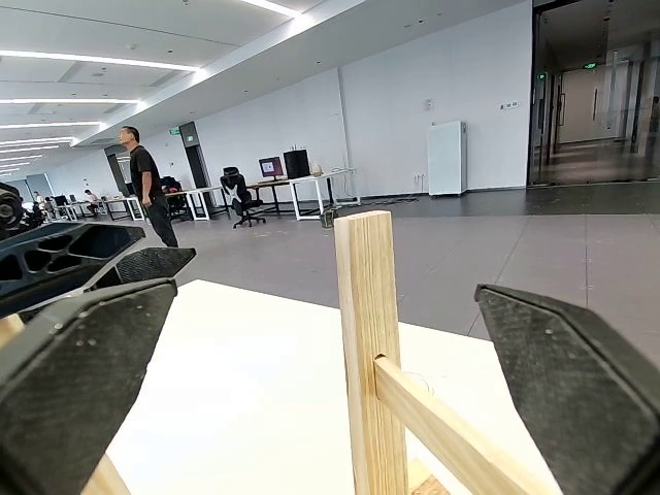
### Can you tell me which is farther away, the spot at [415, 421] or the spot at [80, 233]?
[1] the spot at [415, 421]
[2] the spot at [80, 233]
2

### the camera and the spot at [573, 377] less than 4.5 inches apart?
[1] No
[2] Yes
2

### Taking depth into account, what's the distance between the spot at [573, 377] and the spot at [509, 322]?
0.9 inches.

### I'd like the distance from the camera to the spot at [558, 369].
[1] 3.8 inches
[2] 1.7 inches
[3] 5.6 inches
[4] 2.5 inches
4

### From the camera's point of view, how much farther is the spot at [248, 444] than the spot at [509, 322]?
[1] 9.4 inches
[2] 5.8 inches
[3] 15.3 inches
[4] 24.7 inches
1

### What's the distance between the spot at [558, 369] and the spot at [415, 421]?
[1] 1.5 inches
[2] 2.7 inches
2

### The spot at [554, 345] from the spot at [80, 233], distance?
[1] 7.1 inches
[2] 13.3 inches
1

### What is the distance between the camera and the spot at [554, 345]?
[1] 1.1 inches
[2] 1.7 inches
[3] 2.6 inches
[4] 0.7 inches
3

